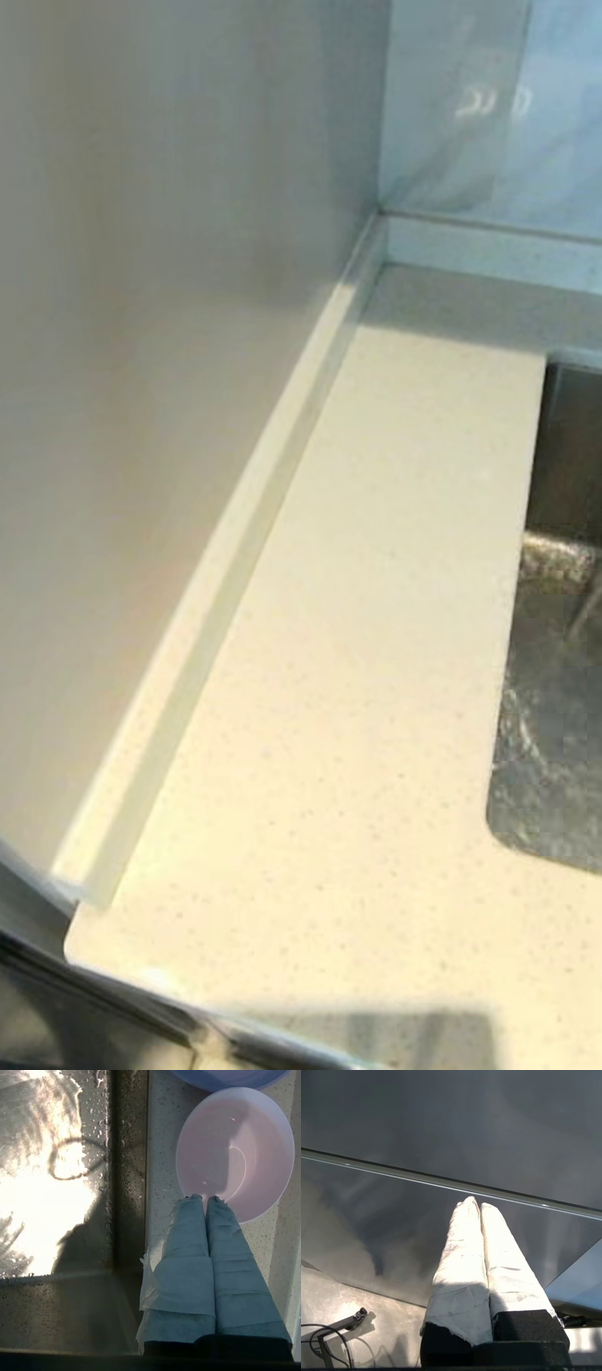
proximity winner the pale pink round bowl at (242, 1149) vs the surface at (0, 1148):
the pale pink round bowl at (242, 1149)
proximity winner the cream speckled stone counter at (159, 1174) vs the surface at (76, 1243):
the cream speckled stone counter at (159, 1174)
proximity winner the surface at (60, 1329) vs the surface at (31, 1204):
the surface at (60, 1329)
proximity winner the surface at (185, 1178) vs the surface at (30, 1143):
the surface at (185, 1178)
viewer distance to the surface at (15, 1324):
38 cm
